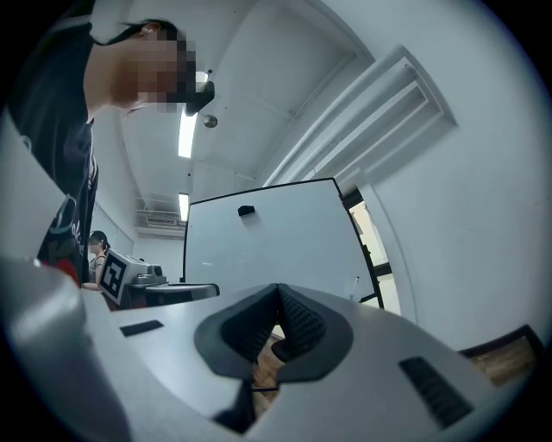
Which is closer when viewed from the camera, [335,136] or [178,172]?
[335,136]

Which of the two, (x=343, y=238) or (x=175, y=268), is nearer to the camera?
(x=343, y=238)

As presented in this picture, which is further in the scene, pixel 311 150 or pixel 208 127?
pixel 208 127

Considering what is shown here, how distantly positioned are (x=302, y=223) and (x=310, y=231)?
77 millimetres

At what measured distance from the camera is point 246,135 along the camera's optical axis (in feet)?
6.73

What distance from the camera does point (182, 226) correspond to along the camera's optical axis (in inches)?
138.42

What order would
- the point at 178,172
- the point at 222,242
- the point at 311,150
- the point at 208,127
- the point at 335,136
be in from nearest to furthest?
the point at 222,242 < the point at 335,136 < the point at 311,150 < the point at 208,127 < the point at 178,172

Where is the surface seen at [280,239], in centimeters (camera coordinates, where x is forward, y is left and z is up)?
(81.5, -2.5, -12.2)

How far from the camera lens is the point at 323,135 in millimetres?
1004

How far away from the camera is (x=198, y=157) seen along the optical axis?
224.1cm

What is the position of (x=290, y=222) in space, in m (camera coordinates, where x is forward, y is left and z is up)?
(0.860, -0.089, -0.014)

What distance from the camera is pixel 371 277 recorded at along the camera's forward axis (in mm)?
676

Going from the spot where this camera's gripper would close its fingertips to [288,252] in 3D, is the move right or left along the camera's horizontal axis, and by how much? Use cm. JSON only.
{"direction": "right", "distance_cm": 7.8}

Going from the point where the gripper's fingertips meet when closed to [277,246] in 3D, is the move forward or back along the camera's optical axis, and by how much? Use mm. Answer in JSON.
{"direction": "forward", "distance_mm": 691}

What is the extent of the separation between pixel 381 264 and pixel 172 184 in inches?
165.19

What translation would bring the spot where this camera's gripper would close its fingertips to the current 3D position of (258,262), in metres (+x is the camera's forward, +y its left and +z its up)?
(0.658, 0.106, -0.201)

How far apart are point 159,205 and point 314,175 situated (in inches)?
171.81

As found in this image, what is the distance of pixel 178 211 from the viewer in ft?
11.71

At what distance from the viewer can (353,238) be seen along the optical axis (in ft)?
2.59

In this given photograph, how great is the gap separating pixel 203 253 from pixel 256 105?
2.19m

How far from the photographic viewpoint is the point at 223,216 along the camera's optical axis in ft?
2.96

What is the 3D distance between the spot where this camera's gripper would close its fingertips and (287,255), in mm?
688

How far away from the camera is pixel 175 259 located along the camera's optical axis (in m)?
3.32

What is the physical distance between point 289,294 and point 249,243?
2.461 ft

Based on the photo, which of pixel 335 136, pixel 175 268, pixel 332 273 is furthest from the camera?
pixel 175 268

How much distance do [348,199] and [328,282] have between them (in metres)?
1.10

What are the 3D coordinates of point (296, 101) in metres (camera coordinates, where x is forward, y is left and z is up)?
(1.620, -0.307, 1.877)
